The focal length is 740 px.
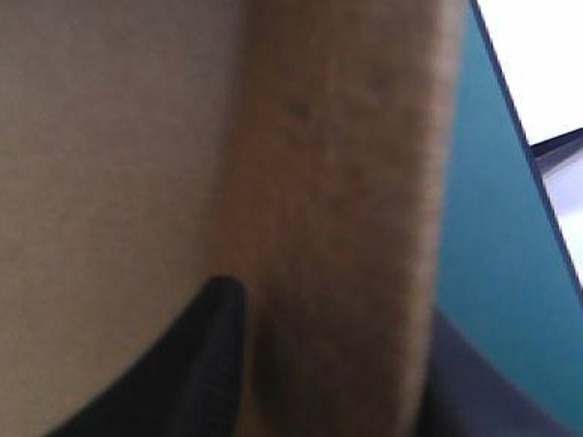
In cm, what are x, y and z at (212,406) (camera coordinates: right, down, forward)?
(-1.0, 2.3, 9.5)

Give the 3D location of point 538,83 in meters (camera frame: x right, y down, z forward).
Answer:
(0.092, -0.050, 0.272)

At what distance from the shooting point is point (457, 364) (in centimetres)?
9.4

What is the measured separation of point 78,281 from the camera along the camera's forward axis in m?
0.160

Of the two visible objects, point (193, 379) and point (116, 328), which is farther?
point (116, 328)

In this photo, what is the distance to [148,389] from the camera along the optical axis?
0.087 metres

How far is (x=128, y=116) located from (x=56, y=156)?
0.056 ft

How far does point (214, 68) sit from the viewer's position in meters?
0.146

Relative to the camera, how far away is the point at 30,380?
0.168 metres

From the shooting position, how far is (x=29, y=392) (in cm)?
17.0

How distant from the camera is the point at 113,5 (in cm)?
14.3

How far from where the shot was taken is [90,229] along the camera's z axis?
0.512 ft

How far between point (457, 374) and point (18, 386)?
11.2 centimetres

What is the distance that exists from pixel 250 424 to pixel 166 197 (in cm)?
4.9

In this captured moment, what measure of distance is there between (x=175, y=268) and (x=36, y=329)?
0.033m

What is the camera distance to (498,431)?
80 millimetres

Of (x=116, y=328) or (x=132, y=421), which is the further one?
(x=116, y=328)

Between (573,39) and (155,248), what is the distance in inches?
7.47

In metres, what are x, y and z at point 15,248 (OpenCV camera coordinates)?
(-0.057, 0.006, 0.158)

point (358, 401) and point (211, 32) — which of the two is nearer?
point (358, 401)

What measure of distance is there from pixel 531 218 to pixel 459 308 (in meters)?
0.038
